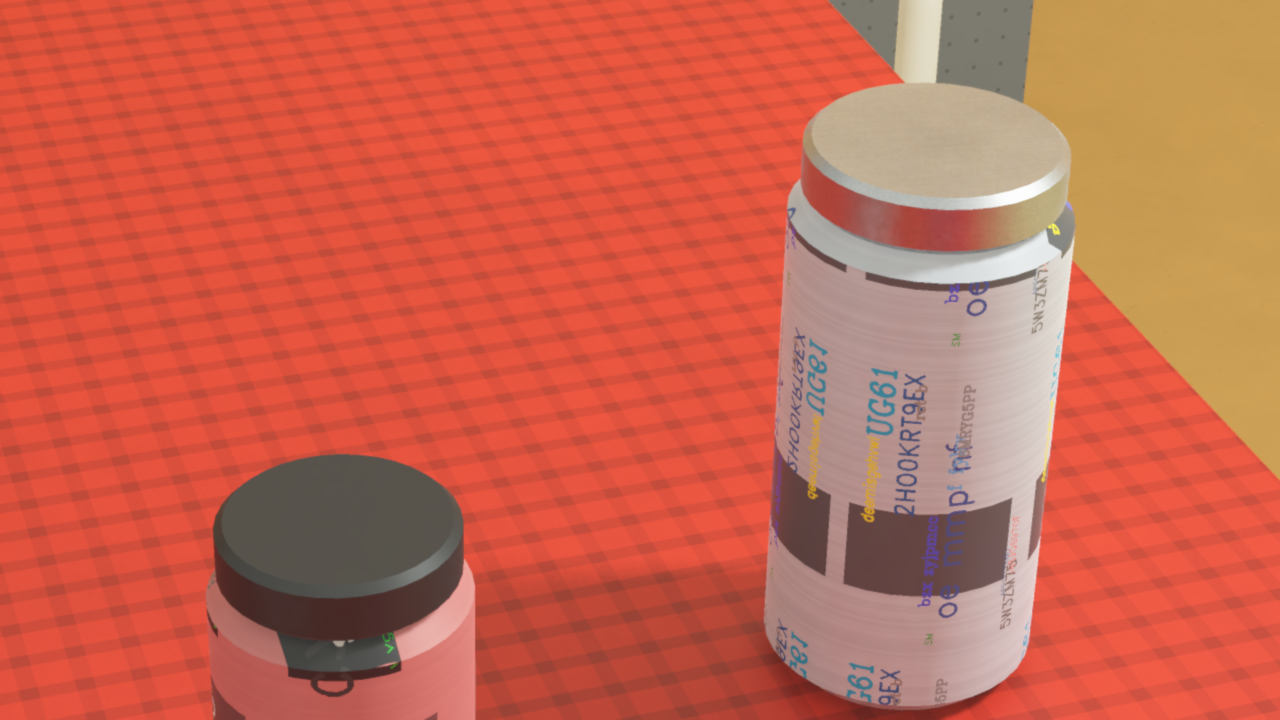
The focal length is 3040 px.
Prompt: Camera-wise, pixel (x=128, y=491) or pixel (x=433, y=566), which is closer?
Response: pixel (x=433, y=566)

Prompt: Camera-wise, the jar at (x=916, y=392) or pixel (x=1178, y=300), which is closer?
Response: jar at (x=916, y=392)

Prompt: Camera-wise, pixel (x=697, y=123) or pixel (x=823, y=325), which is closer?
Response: pixel (x=823, y=325)

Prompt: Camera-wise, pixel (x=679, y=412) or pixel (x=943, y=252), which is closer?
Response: pixel (x=943, y=252)

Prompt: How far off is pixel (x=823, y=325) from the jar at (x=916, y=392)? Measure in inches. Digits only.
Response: 1.1

